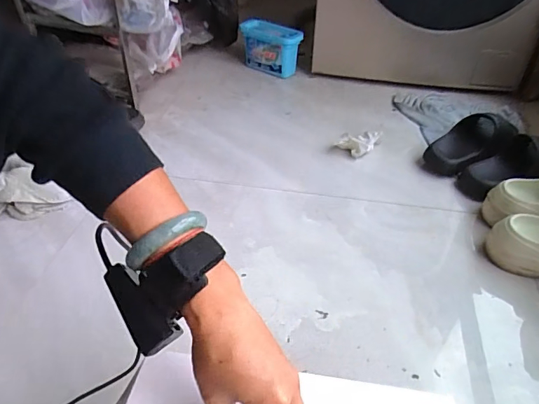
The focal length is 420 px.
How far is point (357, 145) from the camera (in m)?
0.922
